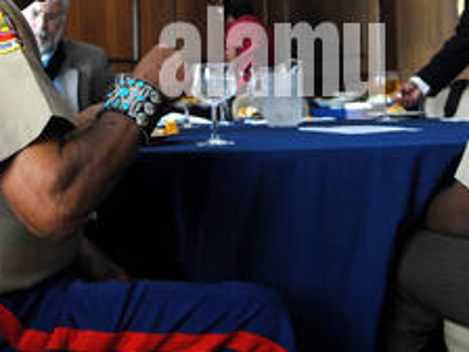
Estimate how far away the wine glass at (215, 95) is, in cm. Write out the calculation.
Endpoints: (214, 62), (214, 146)
True size ≈ 17.5 cm
Size in the image = 146 - 62 = 84 px
Focal length ≈ 660 px
Distance = focal length × true size / size in the image = 660 × 17.5 / 84 = 137.5 cm
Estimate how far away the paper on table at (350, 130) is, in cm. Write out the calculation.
Endpoints: (300, 130), (417, 130)
True size ≈ 30.4 cm
Size in the image = 417 - 300 = 117 px
Distance = focal length × true size / size in the image = 660 × 30.4 / 117 = 171.5 cm
